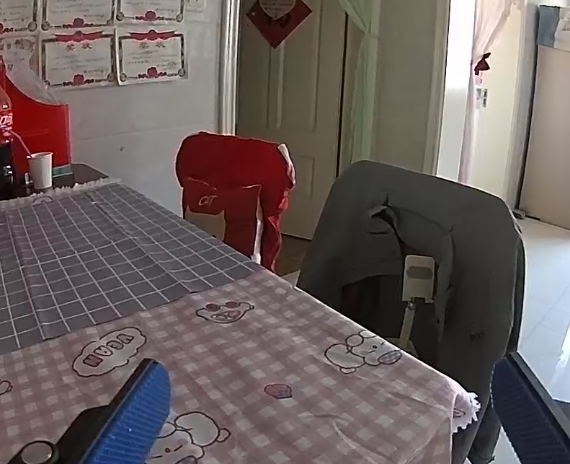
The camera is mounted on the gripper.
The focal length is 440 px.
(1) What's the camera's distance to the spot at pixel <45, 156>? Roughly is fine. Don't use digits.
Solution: One hundred five centimetres.
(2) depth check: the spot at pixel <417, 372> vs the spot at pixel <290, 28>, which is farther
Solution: The spot at pixel <290, 28>.
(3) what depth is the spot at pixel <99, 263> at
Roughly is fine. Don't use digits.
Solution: Sixty-five centimetres.
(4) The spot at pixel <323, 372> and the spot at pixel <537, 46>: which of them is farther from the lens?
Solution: The spot at pixel <537, 46>.
